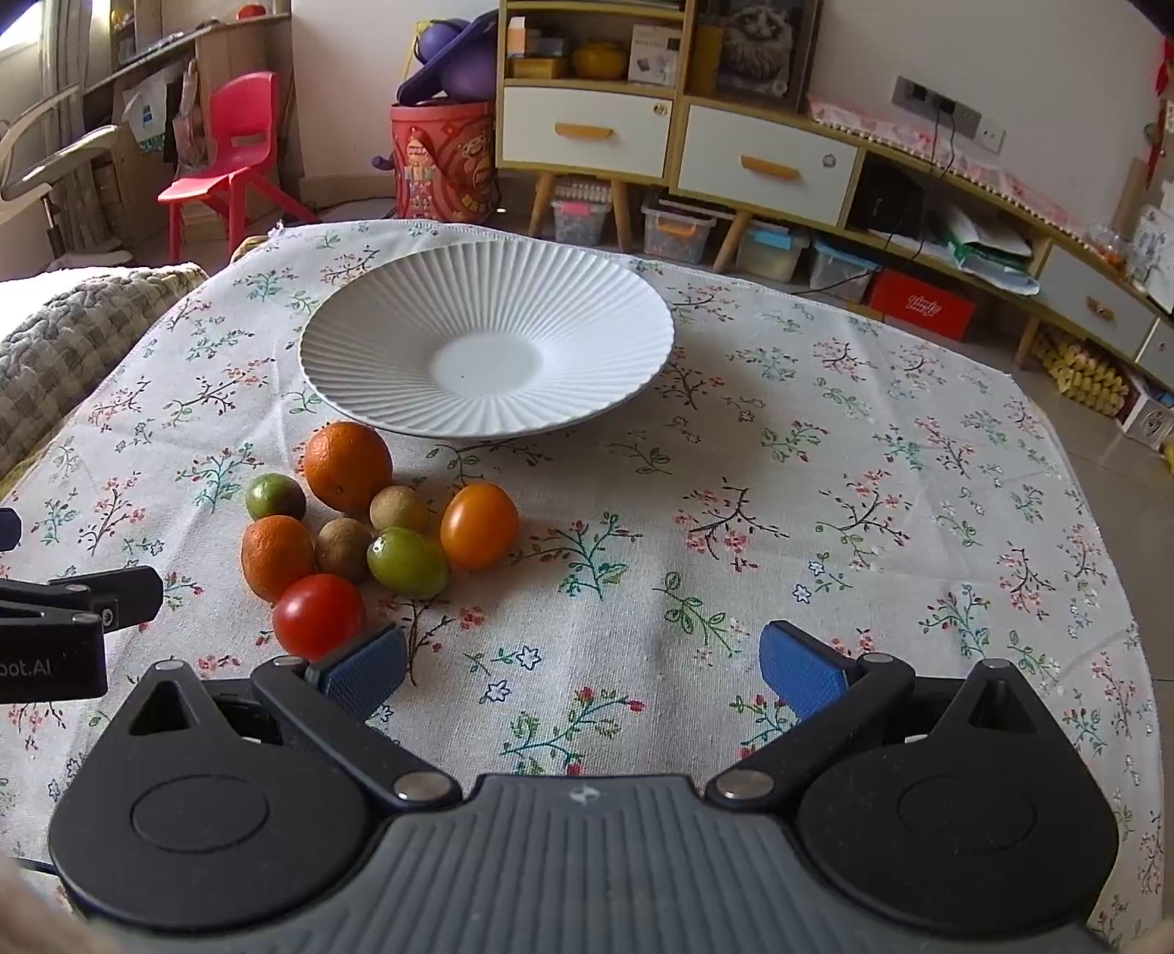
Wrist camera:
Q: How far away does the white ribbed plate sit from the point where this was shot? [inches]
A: roughly 13.0 inches
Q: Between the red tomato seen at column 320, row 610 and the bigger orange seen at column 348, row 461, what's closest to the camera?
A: the red tomato
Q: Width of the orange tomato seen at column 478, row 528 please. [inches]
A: roughly 1.2 inches
